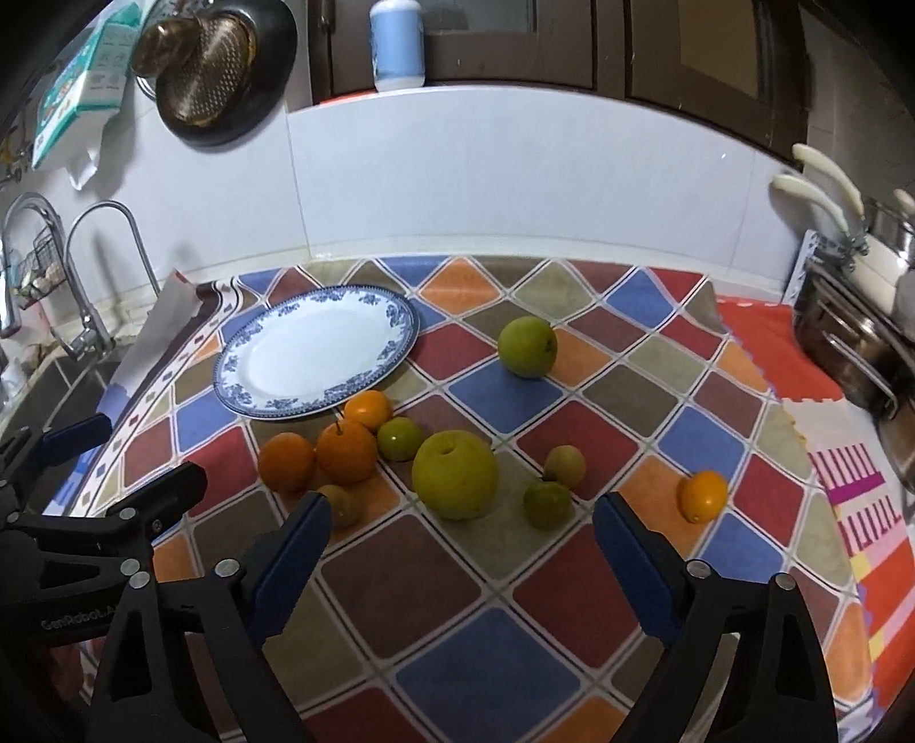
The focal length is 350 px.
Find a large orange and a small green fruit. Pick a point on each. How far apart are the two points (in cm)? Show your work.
Large orange: at (370, 406), depth ≈ 23.7 cm
Small green fruit: at (529, 347), depth ≈ 26.7 cm
Gap in the image plane ≈ 12.3 cm
Depth gap = 26.7 - 23.7 = 3.0 cm
Distance = √(gap in the image plane² + depth gap²) = √(12.3² + 3.0²) = 12.7 cm
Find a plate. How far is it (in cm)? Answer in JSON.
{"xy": [315, 349], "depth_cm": 32.8}
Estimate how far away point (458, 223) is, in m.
0.384
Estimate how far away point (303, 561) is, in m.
0.084
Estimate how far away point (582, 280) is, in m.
0.378
